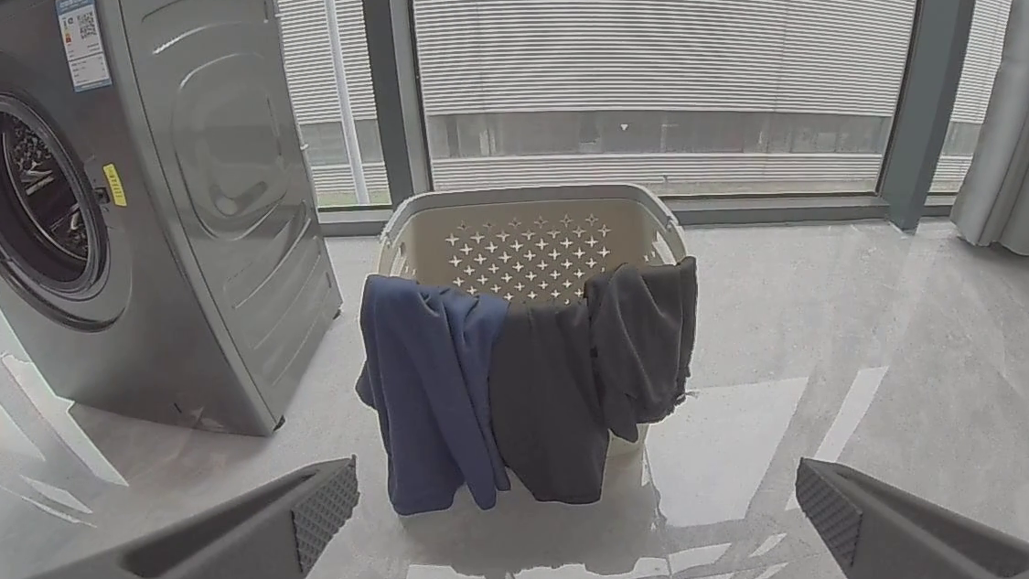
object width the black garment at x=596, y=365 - 9 inches.
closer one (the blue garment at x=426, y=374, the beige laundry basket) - The blue garment.
